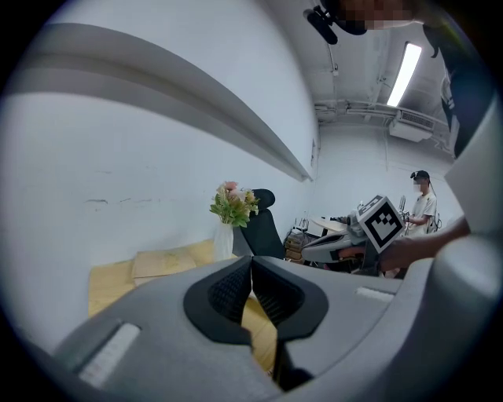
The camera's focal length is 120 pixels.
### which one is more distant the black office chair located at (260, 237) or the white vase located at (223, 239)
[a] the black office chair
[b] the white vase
[a]

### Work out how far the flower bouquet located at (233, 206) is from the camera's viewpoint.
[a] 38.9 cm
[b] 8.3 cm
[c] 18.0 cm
[a]

